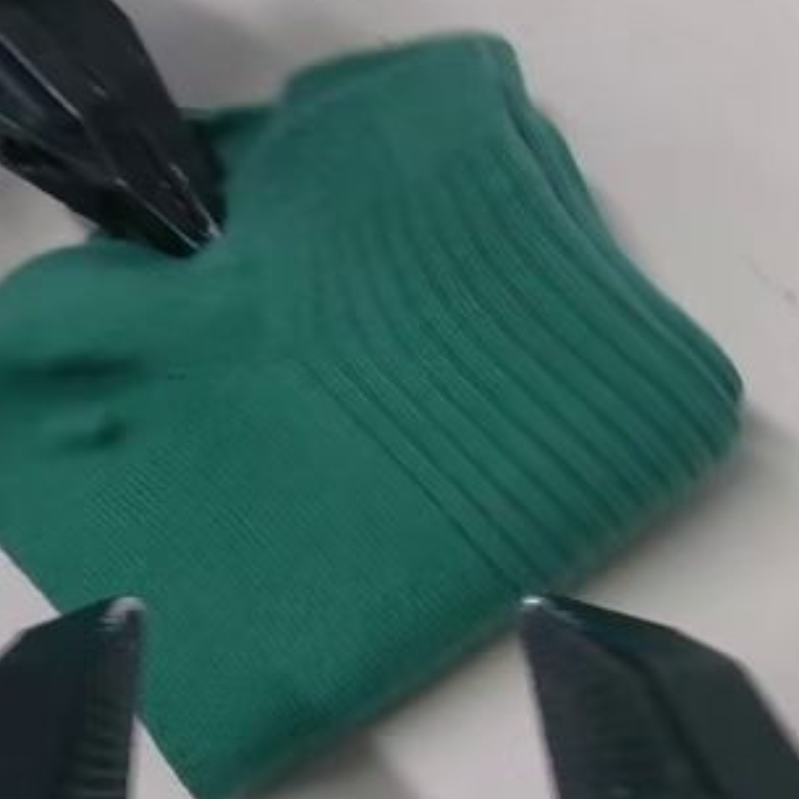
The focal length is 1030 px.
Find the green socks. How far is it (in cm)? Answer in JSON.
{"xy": [328, 394], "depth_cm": 15.0}
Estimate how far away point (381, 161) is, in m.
0.165
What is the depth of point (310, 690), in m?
0.127
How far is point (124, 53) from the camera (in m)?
0.174
